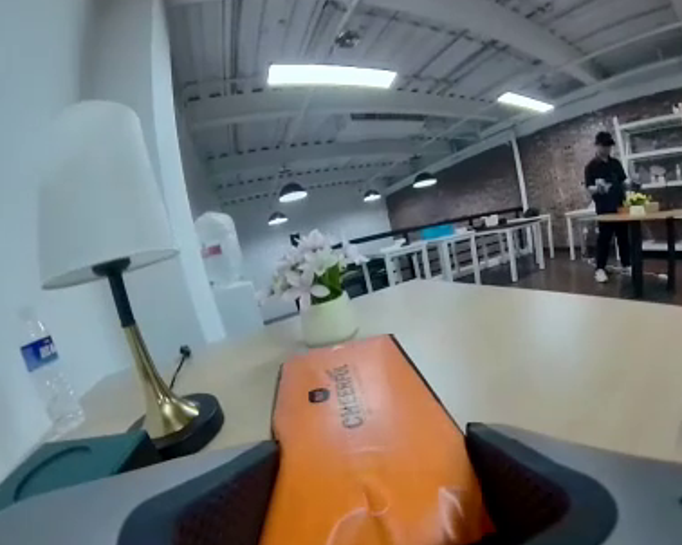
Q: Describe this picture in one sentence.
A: A gripper holds an orange packet over a light wooden table with a lamp, a plastic bottle and a pot of flowers, while a person stands at another table in the background of a large room.
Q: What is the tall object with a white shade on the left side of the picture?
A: A table lamp
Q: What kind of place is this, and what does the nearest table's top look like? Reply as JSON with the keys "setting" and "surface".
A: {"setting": "large indoor room with several tables", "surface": "light wood-coloured tabletop"}
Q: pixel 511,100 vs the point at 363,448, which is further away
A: Pixel 511,100
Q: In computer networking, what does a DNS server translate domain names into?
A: IP addresses
